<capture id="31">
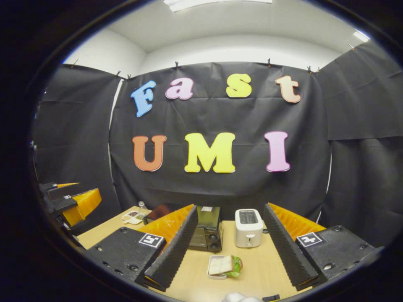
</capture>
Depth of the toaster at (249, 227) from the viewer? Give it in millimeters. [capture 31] 445
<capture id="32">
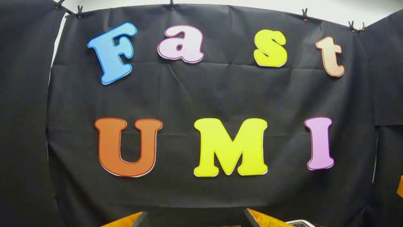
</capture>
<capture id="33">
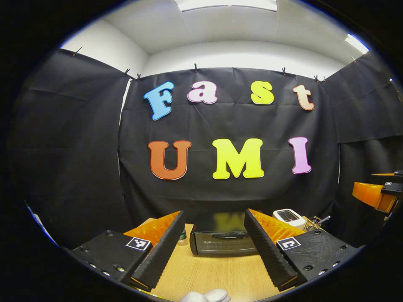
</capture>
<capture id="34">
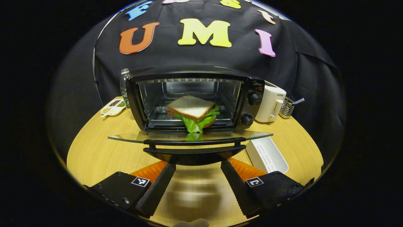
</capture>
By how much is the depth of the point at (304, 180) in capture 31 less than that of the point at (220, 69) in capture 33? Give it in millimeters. 223
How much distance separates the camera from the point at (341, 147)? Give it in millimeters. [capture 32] 890
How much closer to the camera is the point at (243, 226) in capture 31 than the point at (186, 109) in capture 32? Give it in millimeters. 459
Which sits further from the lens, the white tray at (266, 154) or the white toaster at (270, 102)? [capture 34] white toaster
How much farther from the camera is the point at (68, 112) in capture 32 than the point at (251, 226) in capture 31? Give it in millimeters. 382
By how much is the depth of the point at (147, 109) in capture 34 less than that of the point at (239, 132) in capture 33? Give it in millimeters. 613
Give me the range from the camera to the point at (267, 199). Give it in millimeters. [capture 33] 750
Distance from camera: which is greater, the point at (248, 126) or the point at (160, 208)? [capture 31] point at (248, 126)
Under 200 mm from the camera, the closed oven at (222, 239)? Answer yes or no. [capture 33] no
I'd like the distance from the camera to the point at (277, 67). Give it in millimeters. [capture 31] 845
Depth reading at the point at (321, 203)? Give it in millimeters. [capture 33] 648
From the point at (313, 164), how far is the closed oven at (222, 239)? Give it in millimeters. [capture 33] 862
